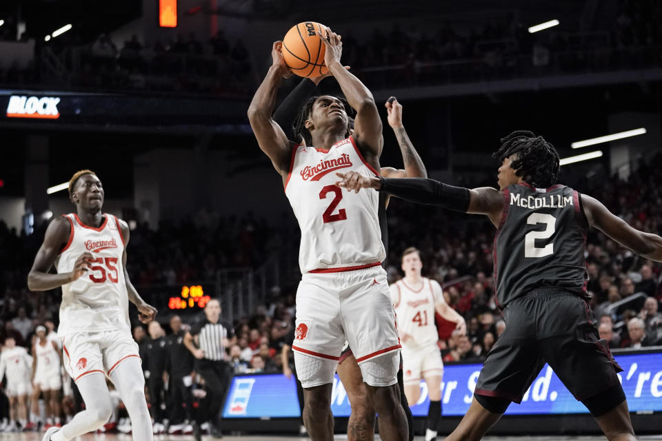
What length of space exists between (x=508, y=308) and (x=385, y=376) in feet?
2.66

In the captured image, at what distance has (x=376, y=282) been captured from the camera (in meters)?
4.98

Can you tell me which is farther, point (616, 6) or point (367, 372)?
point (616, 6)

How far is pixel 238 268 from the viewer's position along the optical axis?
25.1m

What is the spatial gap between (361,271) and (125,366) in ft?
8.13

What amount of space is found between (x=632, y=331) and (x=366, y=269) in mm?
7406

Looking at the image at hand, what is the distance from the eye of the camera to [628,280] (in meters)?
13.9

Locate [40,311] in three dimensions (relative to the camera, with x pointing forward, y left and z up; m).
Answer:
(21.52, 7.29, -2.27)

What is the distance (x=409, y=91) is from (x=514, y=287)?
2098 cm

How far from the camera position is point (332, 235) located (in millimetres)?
5039

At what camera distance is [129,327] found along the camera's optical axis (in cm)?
702

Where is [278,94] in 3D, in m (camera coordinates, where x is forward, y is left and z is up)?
(24.62, 1.49, 3.61)

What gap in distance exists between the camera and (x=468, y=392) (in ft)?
36.0

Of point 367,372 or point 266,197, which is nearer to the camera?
point 367,372

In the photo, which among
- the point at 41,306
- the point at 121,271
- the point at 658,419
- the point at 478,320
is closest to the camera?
the point at 121,271

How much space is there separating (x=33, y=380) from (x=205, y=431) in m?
5.03

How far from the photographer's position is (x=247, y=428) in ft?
43.1

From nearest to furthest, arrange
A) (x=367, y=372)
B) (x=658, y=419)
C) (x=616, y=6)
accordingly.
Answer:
(x=367, y=372) < (x=658, y=419) < (x=616, y=6)

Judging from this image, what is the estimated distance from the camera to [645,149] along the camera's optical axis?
2711 centimetres

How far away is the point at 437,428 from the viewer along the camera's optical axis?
31.1ft

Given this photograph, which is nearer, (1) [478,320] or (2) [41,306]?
(1) [478,320]

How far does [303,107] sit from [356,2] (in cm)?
2447

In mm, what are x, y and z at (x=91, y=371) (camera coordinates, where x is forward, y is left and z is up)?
(6508, 1818, -1149)
